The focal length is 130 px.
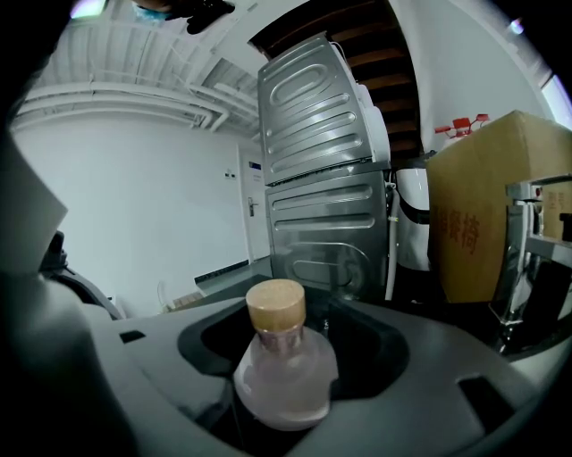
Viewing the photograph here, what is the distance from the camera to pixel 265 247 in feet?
8.39

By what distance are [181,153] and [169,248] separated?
122.8 cm

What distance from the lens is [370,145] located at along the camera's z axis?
0.35m

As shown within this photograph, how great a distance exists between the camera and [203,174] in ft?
5.33

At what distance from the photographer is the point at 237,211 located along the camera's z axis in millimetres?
2079

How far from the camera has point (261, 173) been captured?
2487 millimetres

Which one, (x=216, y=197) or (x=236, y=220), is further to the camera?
(x=236, y=220)

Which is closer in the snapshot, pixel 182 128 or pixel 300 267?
pixel 300 267

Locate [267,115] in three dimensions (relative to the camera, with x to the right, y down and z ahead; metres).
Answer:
(-0.106, -0.572, 0.549)

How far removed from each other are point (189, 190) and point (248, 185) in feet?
3.23

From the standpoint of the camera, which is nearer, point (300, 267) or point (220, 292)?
point (220, 292)

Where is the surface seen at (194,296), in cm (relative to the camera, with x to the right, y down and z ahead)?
(-118.0, 83.1, 138.7)

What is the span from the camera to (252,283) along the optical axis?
0.30 metres

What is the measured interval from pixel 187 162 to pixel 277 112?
1.63m

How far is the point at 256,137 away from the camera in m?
2.25

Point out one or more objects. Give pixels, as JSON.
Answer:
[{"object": "cork cap", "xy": [275, 306]}, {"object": "bottle", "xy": [284, 367]}]

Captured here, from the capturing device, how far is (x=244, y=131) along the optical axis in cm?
210.3

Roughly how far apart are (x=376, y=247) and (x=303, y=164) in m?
0.40
